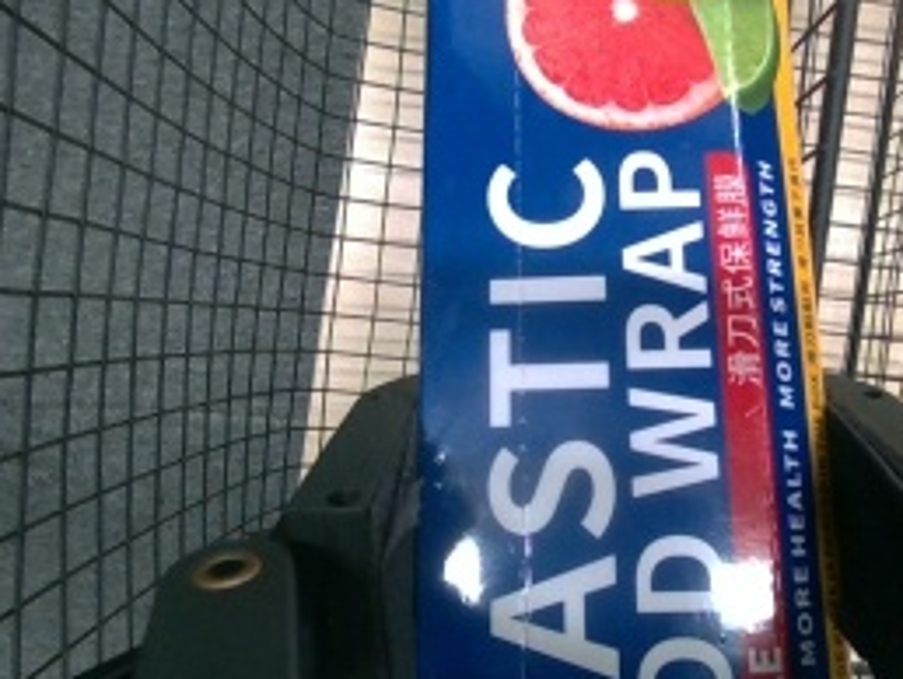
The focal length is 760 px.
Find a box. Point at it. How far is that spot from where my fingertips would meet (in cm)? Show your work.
Where the fingertips would meet: pixel (607, 432), depth: about 11.4 cm
Box: pixel (631, 656), depth: about 8.3 cm
Ahead = object depth - fingertip depth = 8.3 - 11.4 = -3.1 cm
Right of the fingertips: about 0.0 cm
Down from the fingertips: about 2.3 cm
Straight-line distance = sqrt(ahead^2 + right^2 + down^2) = sqrt((-3.1)^2 + 0.0^2 + 2.3^2) = 3.9 cm
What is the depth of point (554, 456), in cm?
8.7
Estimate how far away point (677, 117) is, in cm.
9.1
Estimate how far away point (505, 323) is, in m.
0.09
